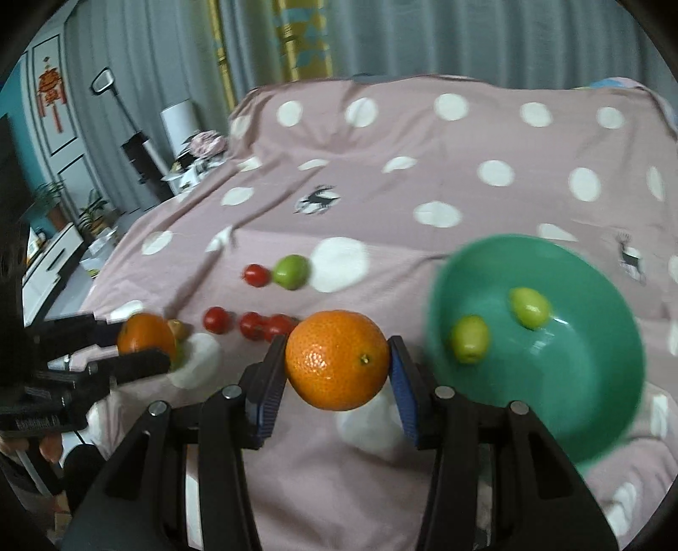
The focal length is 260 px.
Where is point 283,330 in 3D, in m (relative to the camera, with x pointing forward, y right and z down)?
(0.231, -0.053, 0.048)

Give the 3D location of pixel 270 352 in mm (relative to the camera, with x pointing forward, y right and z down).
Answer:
(101, -29, 31)

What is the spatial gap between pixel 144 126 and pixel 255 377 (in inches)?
70.48

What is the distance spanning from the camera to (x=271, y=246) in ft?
1.064

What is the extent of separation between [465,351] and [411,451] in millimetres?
92

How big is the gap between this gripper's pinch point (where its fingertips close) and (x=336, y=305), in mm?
133

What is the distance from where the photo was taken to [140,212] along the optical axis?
162.2 cm

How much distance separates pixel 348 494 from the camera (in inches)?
4.65

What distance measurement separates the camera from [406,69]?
0.699 m

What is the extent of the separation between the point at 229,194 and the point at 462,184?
46.2 cm

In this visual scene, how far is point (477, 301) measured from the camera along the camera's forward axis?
0.745ft

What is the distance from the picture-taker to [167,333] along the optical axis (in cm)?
13.4

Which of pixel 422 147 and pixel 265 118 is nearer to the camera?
pixel 422 147

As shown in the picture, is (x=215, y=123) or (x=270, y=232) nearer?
(x=270, y=232)

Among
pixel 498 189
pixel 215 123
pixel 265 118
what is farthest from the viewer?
pixel 215 123

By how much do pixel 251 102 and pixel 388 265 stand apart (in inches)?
24.08

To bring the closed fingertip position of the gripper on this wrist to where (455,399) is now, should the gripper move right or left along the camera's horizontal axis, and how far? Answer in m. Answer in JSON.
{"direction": "right", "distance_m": 0.036}

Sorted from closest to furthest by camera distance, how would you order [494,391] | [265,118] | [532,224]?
[494,391]
[532,224]
[265,118]

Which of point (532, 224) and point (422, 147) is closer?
point (532, 224)

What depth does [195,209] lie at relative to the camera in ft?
1.570

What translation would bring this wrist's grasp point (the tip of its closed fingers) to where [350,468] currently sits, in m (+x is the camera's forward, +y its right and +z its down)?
(0.000, 0.005, 0.082)

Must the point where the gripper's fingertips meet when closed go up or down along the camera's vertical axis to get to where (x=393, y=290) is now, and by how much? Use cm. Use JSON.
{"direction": "up", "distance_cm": 2.4}

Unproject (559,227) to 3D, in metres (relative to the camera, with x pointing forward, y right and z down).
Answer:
(0.308, 0.357, -0.081)

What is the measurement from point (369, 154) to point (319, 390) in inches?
21.50

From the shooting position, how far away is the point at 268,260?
1.053 feet

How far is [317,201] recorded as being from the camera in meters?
0.431

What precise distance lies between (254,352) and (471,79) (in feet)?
2.186
